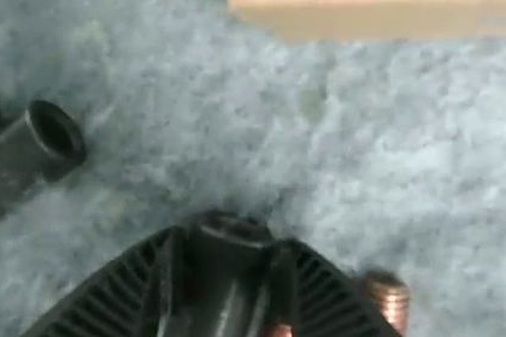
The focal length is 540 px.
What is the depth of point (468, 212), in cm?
9.6
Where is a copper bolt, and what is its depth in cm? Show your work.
Pixel: (387, 289)
Opposite edges: (374, 271), (408, 318)
Size in pixels = sqrt((408 - 374)**2 + (318 - 271)**2) = 58 px
True size ~ 1.1 cm
Depth = focal length * true size / size in pixels = 540 * 1.1 / 58 = 10.2 cm
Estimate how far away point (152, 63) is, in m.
0.106
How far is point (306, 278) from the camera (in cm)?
10.2
